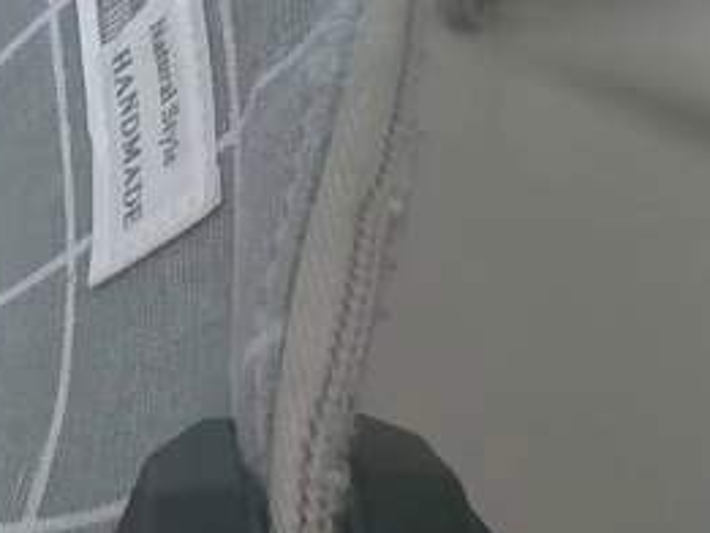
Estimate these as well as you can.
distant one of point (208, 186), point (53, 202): point (53, 202)
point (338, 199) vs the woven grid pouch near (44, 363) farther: the woven grid pouch near (44, 363)
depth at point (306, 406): 0.073 metres
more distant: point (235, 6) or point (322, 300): point (235, 6)
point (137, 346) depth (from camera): 0.124 metres
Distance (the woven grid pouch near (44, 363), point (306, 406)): 0.070 metres
